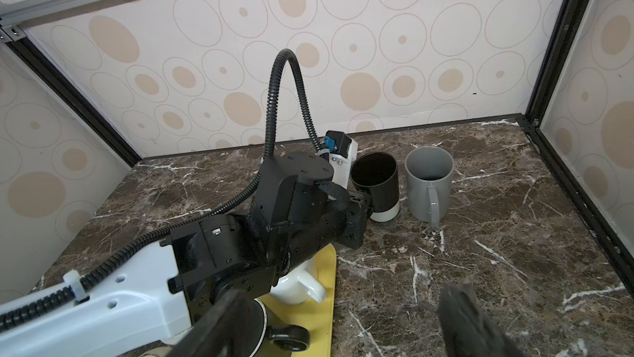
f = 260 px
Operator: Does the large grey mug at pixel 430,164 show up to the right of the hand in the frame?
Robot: Yes
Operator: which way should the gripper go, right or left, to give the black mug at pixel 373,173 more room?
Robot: Left
